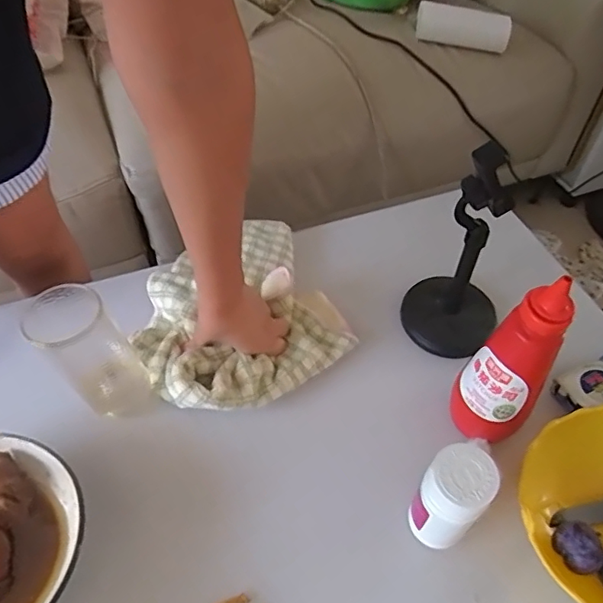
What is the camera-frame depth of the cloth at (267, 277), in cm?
57.9
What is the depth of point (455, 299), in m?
0.492
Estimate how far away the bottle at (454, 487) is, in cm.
43.9
